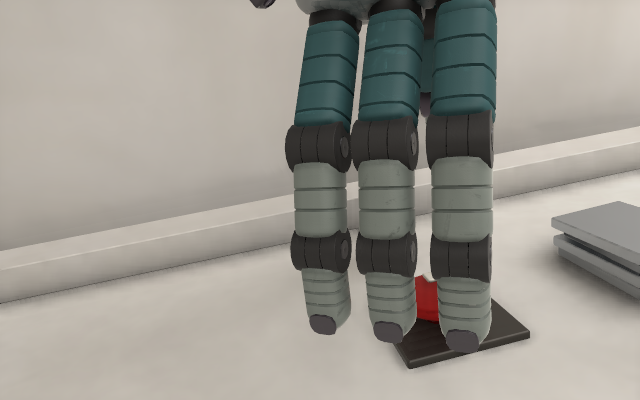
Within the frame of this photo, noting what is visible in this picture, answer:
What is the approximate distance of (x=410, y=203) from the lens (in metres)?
0.228

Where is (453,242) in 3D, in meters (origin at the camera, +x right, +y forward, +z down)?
(0.062, 0.215, 0.020)

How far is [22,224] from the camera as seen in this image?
627 mm

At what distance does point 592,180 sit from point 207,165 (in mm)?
521

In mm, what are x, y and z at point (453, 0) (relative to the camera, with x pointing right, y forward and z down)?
(66, 230, -99)

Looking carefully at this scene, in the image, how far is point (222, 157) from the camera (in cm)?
65.5

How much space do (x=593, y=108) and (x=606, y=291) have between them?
0.488m

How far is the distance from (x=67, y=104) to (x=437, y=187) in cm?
55.1

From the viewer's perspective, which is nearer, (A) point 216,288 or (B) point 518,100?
(A) point 216,288

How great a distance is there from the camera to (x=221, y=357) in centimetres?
35.9

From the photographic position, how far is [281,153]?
67.0cm

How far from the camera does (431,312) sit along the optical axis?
332mm

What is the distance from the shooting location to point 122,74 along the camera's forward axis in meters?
0.601

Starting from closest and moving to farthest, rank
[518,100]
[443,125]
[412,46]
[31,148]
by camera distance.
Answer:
[443,125] → [412,46] → [31,148] → [518,100]

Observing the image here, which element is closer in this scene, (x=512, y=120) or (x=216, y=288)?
(x=216, y=288)

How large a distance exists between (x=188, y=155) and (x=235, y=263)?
0.199 metres

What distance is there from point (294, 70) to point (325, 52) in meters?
0.405

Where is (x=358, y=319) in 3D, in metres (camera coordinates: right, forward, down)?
(0.032, 0.382, 0.098)

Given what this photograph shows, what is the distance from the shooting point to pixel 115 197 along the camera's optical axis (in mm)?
641

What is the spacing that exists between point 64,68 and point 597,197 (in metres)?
0.676

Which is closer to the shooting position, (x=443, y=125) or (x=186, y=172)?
(x=443, y=125)

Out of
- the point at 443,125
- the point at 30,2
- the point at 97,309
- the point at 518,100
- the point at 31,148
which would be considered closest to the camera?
the point at 443,125

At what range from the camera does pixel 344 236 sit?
24.9 centimetres
